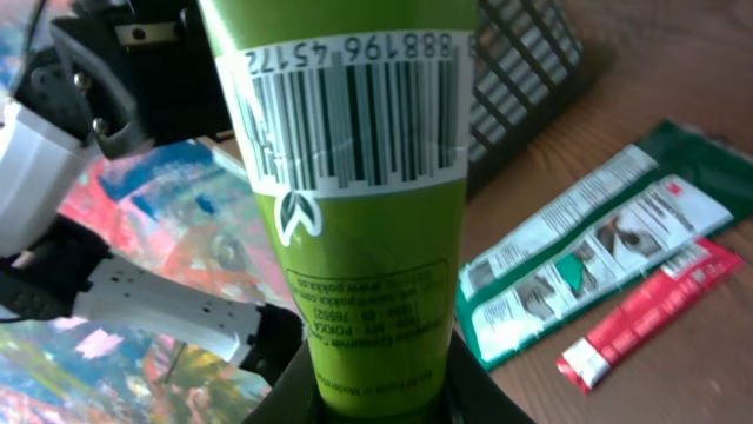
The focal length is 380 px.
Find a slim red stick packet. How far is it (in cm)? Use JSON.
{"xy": [704, 264], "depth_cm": 29.1}
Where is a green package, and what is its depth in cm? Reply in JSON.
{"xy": [346, 72], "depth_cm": 4.7}
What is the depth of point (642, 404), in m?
0.278
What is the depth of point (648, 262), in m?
0.321
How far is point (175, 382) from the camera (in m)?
1.326
